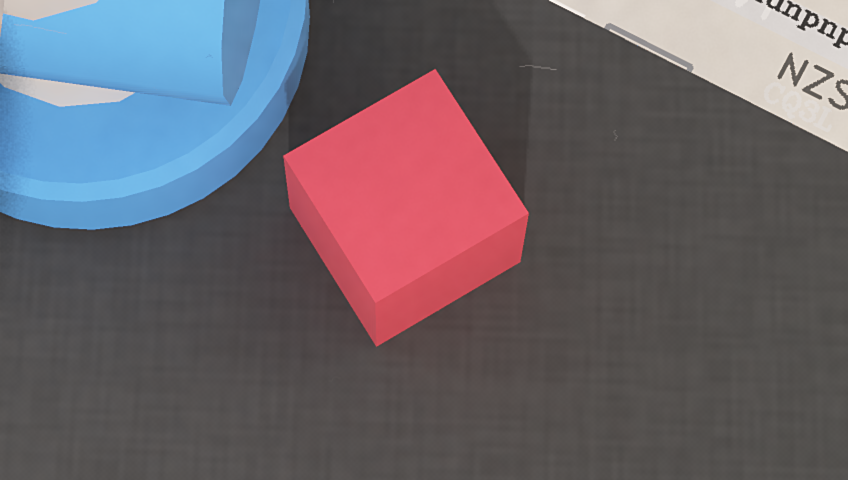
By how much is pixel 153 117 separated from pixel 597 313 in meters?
0.14

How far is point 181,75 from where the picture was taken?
25.99 inches

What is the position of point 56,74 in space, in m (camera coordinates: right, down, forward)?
(-0.094, -0.042, 0.672)

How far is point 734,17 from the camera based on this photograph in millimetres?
777

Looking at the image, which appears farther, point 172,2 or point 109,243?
point 109,243

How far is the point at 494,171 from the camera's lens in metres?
0.71

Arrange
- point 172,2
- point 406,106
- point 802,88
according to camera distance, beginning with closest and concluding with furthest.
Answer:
1. point 172,2
2. point 406,106
3. point 802,88

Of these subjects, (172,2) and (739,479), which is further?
(739,479)

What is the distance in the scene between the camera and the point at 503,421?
74.2 centimetres

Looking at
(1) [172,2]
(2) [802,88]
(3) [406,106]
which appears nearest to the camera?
(1) [172,2]

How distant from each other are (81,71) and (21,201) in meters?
0.08

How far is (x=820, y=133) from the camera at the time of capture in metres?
0.77

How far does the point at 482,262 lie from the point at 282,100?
0.07 meters

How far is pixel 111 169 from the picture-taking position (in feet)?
2.38

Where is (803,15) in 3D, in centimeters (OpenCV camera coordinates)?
(11.2, -6.6, 77.7)

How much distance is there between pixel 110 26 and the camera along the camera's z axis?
647 mm

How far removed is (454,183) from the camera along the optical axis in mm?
711

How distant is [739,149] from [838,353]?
0.07 meters

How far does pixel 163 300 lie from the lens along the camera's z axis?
75.1cm

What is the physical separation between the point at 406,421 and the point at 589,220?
0.08 meters

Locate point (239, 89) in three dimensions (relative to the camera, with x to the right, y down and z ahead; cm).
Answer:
(-5.1, -4.2, 73.2)

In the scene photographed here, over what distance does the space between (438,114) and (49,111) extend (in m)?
0.11
